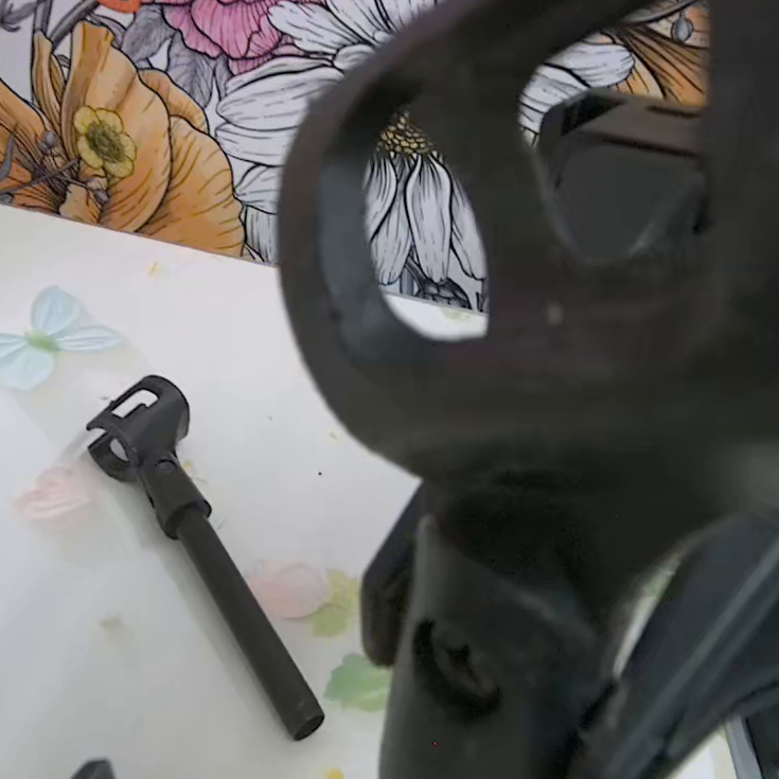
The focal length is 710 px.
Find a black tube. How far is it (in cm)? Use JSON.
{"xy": [297, 707], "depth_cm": 29.2}
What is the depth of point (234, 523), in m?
0.382
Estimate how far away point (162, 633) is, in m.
0.324
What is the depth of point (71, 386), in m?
0.450
